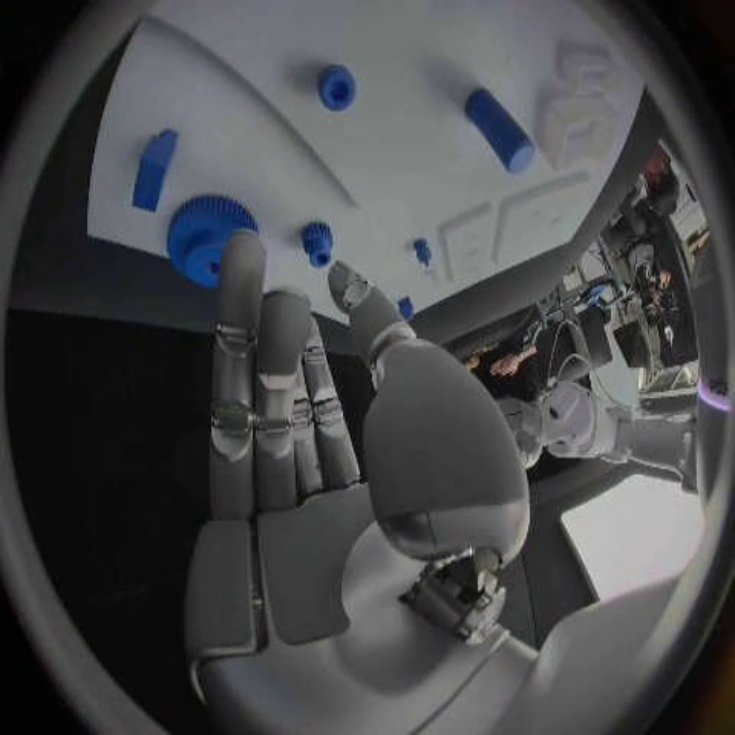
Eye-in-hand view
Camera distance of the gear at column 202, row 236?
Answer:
88 mm
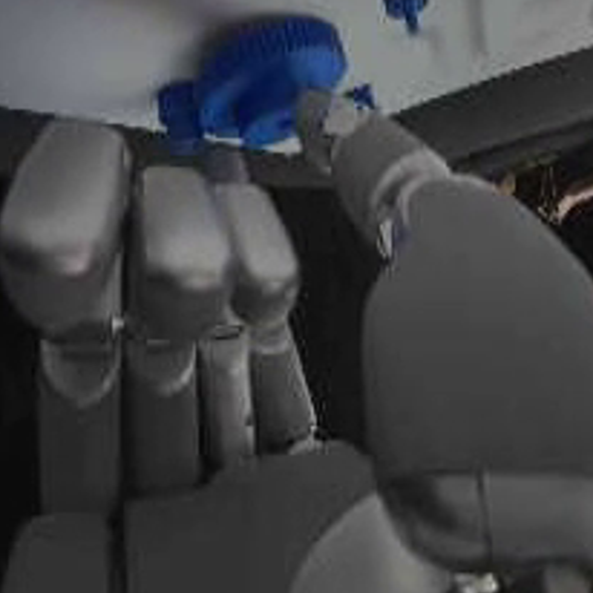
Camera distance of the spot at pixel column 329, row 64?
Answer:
127 mm
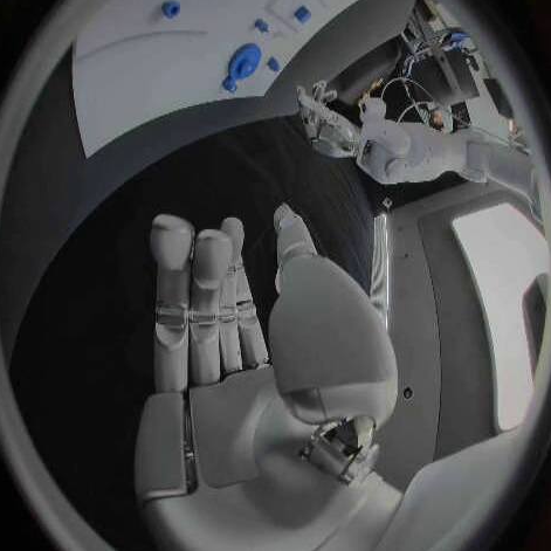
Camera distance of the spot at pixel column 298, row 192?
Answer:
1034 mm
